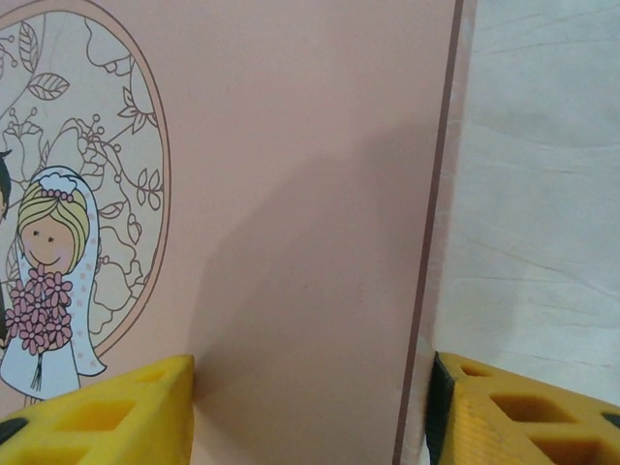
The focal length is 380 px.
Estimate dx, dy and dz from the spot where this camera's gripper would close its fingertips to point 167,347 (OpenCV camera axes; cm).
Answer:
(-3.6, -0.6, 0.3)

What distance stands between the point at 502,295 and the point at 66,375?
15.1cm

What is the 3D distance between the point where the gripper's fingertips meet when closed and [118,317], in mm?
53

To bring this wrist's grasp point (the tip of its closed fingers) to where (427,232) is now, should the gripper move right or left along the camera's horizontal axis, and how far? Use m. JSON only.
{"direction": "right", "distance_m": 0.023}

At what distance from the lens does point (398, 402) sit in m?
0.076

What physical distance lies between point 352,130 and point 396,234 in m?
0.024

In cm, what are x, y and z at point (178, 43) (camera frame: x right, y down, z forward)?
(-3.2, -4.8, 9.4)

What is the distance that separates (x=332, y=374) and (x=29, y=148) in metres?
0.111

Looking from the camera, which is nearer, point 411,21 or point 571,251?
point 411,21

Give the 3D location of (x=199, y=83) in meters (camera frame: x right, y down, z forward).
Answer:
(-0.026, -0.037, 0.092)

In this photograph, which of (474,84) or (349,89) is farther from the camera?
(474,84)

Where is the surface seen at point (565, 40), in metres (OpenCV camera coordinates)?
(0.098, -0.073, 0.142)

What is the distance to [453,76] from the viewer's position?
0.075 meters

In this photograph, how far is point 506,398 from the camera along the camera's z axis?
0.231 ft

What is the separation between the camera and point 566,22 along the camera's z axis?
142mm

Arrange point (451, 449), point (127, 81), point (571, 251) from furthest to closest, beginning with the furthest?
point (571, 251) → point (127, 81) → point (451, 449)

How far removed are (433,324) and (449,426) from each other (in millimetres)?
20

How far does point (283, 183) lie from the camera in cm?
8.4

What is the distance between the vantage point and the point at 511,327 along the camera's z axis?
0.475 ft

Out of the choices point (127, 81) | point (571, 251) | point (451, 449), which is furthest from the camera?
point (571, 251)

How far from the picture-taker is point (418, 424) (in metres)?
0.076

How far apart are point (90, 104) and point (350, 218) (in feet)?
0.266

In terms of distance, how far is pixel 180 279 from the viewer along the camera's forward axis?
94 mm

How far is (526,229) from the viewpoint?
0.144 m

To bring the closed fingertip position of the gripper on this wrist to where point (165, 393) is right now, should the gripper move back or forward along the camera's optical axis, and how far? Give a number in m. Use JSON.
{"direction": "back", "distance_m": 0.021}

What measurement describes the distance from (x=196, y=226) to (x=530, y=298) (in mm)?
126

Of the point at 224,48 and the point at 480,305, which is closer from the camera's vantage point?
the point at 224,48
